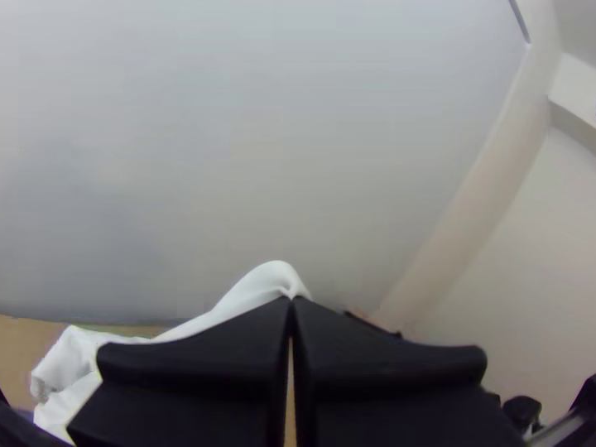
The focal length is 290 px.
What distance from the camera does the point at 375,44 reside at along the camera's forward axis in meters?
0.450

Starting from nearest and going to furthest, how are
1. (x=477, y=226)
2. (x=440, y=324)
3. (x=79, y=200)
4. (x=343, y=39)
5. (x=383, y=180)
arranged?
1. (x=79, y=200)
2. (x=343, y=39)
3. (x=383, y=180)
4. (x=477, y=226)
5. (x=440, y=324)

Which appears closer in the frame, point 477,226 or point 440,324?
point 477,226

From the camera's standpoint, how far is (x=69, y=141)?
30.8 cm

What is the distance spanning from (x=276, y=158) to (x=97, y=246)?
0.370 metres

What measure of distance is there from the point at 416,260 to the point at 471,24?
866 mm

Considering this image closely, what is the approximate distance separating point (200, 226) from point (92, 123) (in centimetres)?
27.4

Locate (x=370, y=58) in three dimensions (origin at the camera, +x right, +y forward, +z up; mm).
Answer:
(139, 464, 312)

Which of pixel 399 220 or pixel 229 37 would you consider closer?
pixel 229 37

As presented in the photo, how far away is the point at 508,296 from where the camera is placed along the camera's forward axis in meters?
0.842

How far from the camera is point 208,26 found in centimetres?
32.0

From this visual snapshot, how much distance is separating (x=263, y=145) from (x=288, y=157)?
0.193ft

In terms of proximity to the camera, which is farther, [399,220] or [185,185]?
[399,220]

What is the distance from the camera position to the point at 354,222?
0.719 meters

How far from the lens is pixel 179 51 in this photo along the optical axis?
323mm

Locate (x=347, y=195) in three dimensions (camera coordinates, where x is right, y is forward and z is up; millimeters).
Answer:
(114, 653, 64)

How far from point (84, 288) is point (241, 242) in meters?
0.351

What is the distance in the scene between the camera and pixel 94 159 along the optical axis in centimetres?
34.6

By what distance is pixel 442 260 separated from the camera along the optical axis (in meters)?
1.042

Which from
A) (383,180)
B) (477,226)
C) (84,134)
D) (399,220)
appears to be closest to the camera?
(84,134)

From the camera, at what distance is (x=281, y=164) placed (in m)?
0.522

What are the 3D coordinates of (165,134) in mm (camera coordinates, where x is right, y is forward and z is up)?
(-201, 387, 137)

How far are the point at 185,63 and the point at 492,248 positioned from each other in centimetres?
110.3
